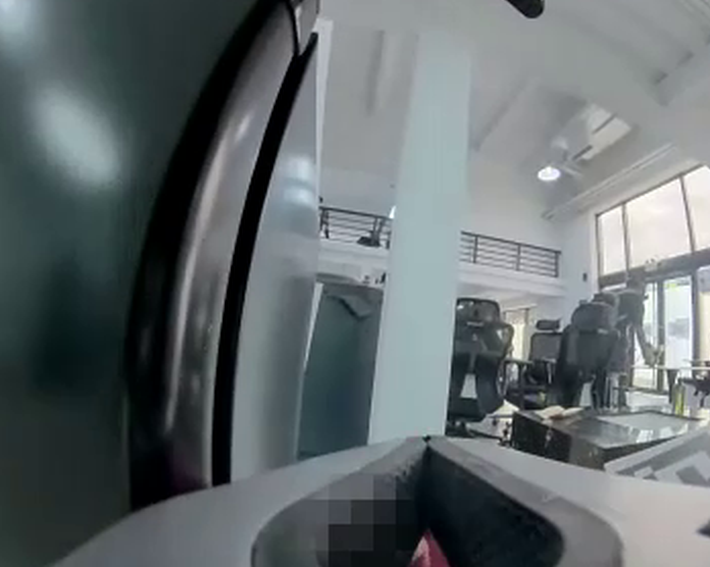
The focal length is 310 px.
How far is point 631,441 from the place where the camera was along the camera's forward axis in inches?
21.85

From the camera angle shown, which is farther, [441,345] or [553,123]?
[553,123]

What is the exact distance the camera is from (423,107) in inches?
40.75

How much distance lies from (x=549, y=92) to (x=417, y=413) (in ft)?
18.793

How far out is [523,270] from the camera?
6.713 m

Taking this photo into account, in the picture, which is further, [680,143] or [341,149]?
[341,149]

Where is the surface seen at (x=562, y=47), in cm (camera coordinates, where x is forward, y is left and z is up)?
(122.3, -107.9, 134.7)

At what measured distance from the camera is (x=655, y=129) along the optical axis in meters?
1.316

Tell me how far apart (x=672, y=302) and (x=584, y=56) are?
5274 mm

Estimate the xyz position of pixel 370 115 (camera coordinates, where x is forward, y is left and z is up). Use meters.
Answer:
(6.071, -0.220, 3.536)

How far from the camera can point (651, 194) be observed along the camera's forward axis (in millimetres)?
4261

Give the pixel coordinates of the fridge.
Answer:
(9,304)

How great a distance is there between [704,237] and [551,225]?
3.738 metres

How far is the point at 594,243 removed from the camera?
5.514 meters

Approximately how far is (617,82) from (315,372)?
7.715ft

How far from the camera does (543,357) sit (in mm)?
2635

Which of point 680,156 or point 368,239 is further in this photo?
point 368,239

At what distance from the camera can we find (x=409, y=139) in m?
1.010
